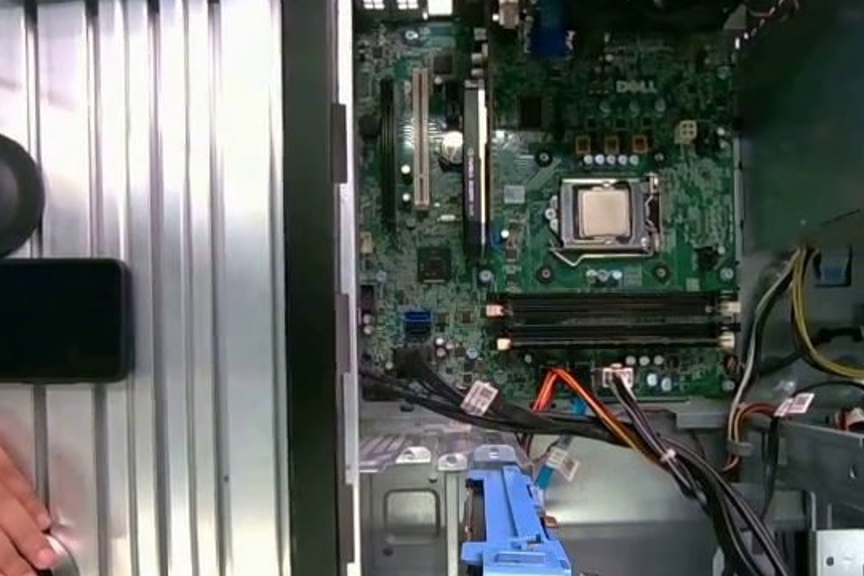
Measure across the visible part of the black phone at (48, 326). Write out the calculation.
Physical size ≈ 8.0 cm
Endpoints: (48, 258), (48, 383)
Size in pixels = 383 - 258 = 125 px
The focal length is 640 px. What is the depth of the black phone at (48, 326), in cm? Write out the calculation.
Depth = focal length · physical size / size in pixels = 640 · 8.0 / 125 = 41.0 cm
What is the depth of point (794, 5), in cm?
34.6
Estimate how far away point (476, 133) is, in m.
0.33
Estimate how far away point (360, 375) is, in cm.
37.8
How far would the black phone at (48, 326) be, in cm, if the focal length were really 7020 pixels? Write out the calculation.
Depth = focal length · physical size / size in pixels = 7020 · 8.0 / 125 = 449.3 cm
